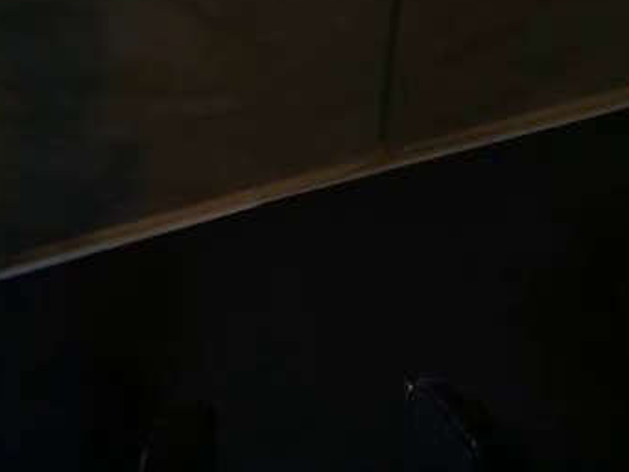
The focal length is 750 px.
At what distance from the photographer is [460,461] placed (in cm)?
8.3

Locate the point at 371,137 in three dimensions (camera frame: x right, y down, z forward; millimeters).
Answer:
(46, -82, 632)

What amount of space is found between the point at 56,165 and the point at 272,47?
17.7cm

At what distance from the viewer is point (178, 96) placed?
483mm

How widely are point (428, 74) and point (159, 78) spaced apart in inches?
8.22

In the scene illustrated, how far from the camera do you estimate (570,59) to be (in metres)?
0.611

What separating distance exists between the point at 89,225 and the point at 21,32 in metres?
0.270

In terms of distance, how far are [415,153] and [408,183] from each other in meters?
0.040

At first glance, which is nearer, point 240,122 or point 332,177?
point 240,122

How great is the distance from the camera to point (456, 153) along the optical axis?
738 mm

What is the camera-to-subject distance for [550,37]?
1.860 ft

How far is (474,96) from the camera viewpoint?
62.2 cm

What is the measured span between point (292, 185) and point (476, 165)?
7.30 inches

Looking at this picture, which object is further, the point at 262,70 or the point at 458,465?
the point at 262,70

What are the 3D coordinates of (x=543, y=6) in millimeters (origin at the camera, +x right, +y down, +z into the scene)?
(150, -151, 518)

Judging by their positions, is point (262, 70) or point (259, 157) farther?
point (259, 157)

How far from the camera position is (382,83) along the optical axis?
21.71 inches

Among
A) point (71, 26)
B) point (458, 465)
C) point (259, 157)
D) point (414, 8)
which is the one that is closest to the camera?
point (458, 465)

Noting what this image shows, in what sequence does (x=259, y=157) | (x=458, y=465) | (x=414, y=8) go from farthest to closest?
(x=259, y=157) → (x=414, y=8) → (x=458, y=465)

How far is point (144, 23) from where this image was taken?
405mm

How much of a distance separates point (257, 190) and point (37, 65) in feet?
0.933

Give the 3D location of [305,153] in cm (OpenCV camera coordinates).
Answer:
(-0.9, -6.8, 62.6)

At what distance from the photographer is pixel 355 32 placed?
1.558 feet
